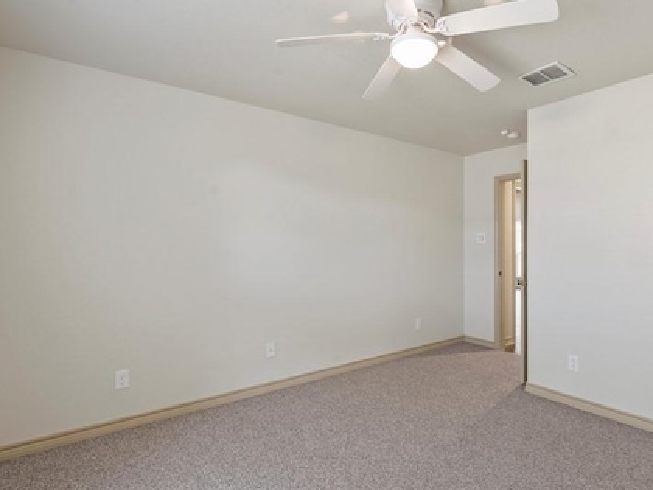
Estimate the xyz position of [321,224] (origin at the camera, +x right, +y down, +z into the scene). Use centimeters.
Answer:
(-2, -19, 380)

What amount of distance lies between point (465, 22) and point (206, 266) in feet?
8.18

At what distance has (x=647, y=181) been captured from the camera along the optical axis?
2.40m

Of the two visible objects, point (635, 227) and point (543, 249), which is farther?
point (543, 249)

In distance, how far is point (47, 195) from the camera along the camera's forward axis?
2.79m

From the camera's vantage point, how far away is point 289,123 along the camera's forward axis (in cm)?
364

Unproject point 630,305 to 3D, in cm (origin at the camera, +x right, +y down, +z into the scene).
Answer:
(213, 43, 250)

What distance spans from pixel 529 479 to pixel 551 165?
7.45 feet

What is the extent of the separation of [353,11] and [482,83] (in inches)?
28.7

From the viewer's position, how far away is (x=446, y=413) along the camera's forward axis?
288 centimetres

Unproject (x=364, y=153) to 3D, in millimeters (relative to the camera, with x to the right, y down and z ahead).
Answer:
(417, -931, 4072)

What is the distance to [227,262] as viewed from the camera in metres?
3.37

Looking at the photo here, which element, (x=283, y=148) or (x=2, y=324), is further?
(x=283, y=148)

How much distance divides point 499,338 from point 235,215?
10.6ft

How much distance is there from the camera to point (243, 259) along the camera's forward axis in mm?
3429

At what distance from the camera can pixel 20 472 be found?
251 centimetres

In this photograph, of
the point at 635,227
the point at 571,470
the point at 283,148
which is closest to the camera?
the point at 571,470

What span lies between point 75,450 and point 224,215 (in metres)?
1.74

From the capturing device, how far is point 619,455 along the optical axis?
6.99 ft

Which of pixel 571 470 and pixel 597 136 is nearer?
pixel 571 470

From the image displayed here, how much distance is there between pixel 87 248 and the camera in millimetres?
2888

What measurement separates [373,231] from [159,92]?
2168 mm

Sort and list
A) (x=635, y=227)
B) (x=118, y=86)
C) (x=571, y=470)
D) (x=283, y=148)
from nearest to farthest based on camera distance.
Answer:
(x=571, y=470)
(x=635, y=227)
(x=118, y=86)
(x=283, y=148)
